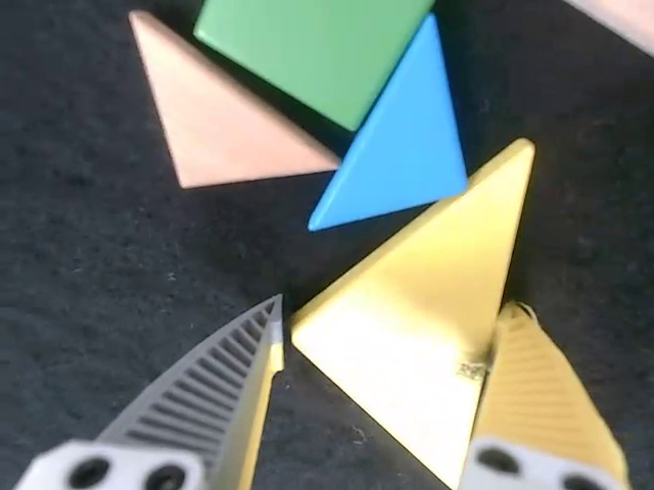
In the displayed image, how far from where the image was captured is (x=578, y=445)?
0.259 feet

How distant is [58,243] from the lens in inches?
5.32

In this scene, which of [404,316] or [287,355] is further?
[287,355]

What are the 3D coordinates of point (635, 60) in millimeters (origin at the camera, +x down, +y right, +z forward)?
(-35, 62, 90)

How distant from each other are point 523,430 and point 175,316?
9.5 cm

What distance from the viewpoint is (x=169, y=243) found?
12.7 cm

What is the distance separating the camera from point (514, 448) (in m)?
0.07

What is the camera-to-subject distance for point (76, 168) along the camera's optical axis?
12.4 centimetres

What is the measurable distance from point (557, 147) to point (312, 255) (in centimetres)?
6.2

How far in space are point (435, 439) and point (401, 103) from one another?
0.287 ft

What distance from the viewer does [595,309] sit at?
11.4 cm

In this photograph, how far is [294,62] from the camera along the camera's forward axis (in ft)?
0.31

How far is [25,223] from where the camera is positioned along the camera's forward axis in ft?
0.44

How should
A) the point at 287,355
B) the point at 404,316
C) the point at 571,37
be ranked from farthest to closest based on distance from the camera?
the point at 287,355 > the point at 404,316 > the point at 571,37

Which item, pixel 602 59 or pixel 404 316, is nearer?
pixel 602 59

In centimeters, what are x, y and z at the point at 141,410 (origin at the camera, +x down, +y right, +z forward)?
(3.2, -3.3, 8.8)

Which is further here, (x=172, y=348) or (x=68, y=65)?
(x=172, y=348)

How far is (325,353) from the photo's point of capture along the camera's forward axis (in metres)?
0.12

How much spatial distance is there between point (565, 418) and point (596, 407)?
51 mm

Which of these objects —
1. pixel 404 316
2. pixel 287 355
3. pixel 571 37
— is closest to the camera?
pixel 571 37

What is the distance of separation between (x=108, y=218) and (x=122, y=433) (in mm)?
65

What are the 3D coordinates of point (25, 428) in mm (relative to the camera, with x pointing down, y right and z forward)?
(71, -109, 174)
